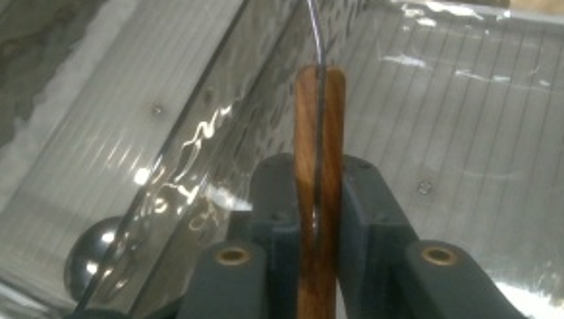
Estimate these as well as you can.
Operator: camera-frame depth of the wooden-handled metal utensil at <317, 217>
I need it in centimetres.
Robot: 9.2 cm
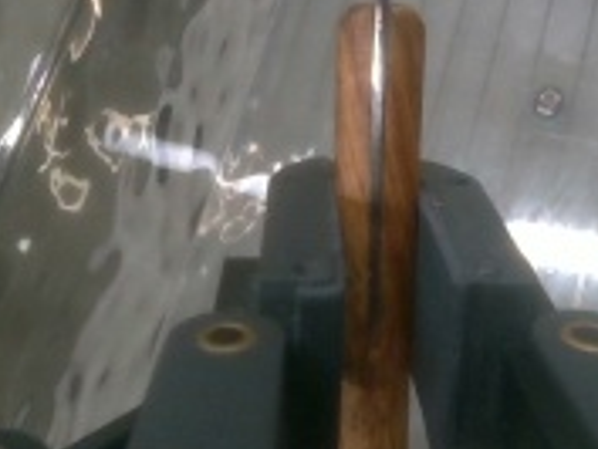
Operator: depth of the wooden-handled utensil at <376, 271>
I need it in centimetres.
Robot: 9.1 cm
